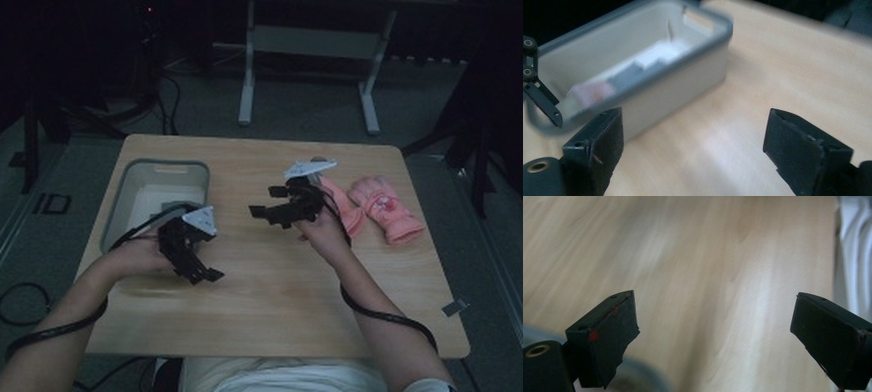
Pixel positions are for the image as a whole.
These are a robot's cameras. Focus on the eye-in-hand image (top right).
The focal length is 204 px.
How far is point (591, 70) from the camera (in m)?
0.372
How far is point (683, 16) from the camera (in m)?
0.348
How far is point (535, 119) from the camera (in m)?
0.214
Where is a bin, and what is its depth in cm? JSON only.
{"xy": [672, 70], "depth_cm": 22.7}
